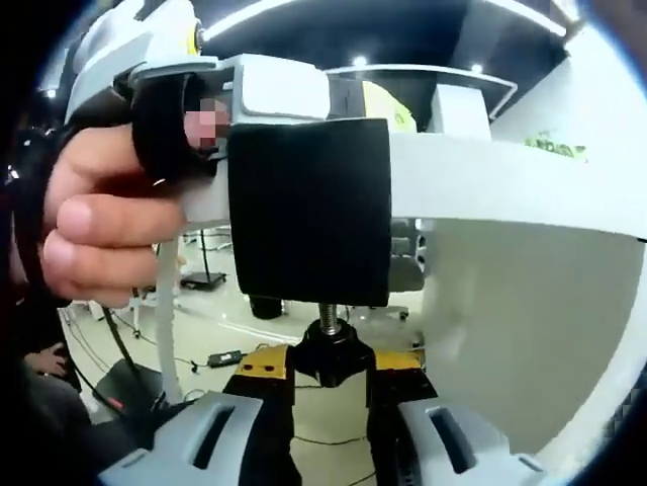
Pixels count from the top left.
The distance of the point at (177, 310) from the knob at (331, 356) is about 5.8 ft.
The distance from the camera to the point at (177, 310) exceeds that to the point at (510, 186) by 4.1 ft.
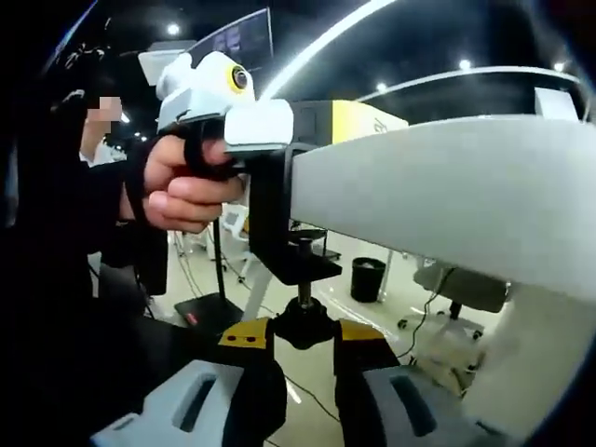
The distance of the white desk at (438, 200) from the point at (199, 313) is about 3.9 ft.
